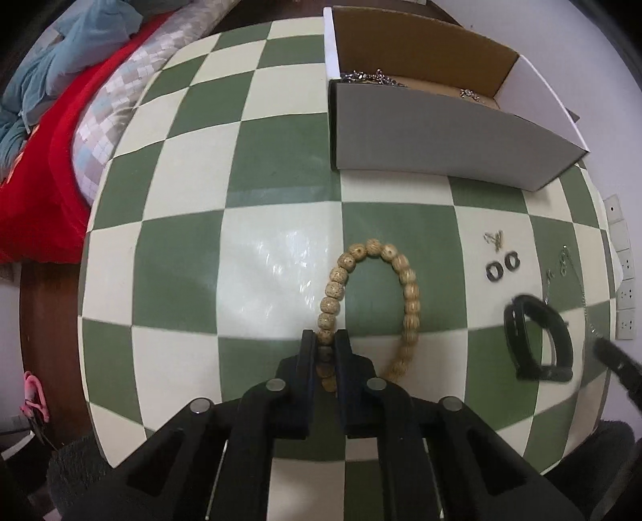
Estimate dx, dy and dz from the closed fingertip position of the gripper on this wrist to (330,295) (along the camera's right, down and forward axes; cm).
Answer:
(0.4, -2.2, 0.2)

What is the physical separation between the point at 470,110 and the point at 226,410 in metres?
0.165

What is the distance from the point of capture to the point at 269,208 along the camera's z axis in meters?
0.146

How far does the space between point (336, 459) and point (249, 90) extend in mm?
290

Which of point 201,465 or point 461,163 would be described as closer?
point 201,465

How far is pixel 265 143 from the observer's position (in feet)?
0.510

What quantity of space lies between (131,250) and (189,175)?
0.073 metres

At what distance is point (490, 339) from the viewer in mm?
127

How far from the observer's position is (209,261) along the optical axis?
141 millimetres

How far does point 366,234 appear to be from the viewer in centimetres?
14.1

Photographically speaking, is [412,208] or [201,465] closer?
[201,465]

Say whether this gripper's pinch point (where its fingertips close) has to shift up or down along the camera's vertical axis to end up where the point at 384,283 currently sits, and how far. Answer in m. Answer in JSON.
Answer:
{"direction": "up", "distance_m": 0.028}

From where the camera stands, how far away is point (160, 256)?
0.143 m

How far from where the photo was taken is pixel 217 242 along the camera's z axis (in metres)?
0.143

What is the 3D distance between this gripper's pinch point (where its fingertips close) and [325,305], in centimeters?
1.7

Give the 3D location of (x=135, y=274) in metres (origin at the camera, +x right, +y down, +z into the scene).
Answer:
(-0.137, 0.002, 0.142)

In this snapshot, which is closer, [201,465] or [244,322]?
[201,465]

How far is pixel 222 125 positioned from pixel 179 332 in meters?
0.160

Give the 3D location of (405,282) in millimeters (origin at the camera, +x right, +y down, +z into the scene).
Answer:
(45, 6, 130)

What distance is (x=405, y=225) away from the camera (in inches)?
5.56

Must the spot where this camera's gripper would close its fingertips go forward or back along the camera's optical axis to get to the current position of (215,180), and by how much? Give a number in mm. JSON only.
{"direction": "forward", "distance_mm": 21}

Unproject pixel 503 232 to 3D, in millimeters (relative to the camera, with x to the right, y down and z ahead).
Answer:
(128, -28, 139)

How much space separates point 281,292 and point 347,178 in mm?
82

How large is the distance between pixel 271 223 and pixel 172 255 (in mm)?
72

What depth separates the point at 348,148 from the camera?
0.416 ft
